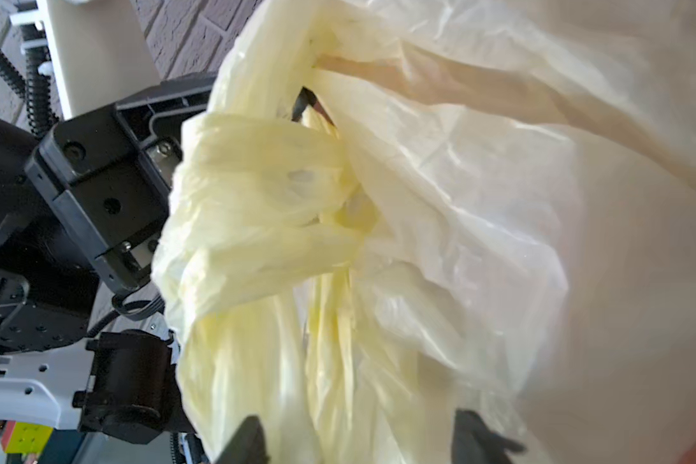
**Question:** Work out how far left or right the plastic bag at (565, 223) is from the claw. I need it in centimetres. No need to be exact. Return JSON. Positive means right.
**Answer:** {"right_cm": 5}

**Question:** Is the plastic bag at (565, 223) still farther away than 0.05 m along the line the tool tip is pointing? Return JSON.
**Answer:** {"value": false}

